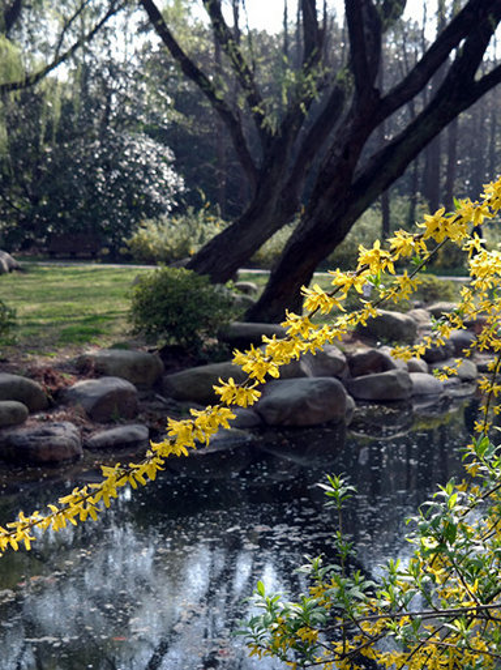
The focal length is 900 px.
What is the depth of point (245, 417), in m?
9.797
